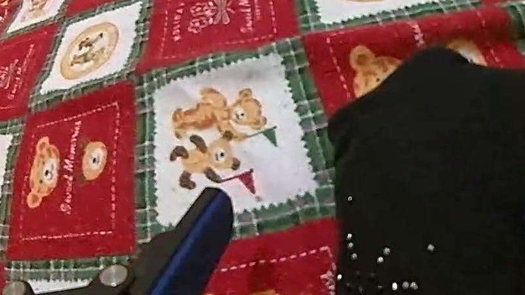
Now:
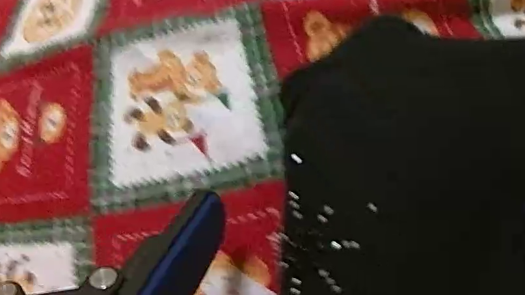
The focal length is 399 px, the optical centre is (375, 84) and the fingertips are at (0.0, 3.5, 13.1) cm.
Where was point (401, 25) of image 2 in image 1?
[448, 55]
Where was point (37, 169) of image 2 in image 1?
[79, 206]
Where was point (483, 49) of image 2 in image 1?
out of view
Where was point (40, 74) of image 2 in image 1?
[79, 111]
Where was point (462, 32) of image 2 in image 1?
[509, 59]
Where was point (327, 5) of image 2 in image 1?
[370, 36]
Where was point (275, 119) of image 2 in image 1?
[324, 156]
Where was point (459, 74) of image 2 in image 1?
[510, 105]
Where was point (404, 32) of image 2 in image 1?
[454, 63]
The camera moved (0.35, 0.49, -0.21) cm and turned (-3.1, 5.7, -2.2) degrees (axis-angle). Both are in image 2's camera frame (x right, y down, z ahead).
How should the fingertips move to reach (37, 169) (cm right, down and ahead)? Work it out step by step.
In image 1: (79, 206)
Lens distortion: too large to triangulate
Depth by eye ≈ 13.8 cm
Right of the camera ≈ -16.4 cm
Down from the camera ≈ 4.1 cm
From the fingertips = (right, down, depth) - fingertips = (-16.4, 4.1, 13.8) - (0.0, 3.5, 13.1) = (-16.4, 0.6, 0.7) cm
Between the fingers? no
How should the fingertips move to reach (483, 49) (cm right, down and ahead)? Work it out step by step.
In image 1: out of view, so can't triangulate
Depth by eye ≈ 14.4 cm
Right of the camera = (x - centre x) × depth / focal length = (483 - 375) × 14.4 / 399 = 3.9 cm
Down from the camera = (y - centre y) × depth / focal length = (49 - 84) × 14.4 / 399 = -1.3 cm
From the fingertips = (right, down, depth) - fingertips = (3.9, -1.3, 14.4) - (0.0, 3.5, 13.1) = (3.9, -4.8, 1.3) cm
Between the fingers? no
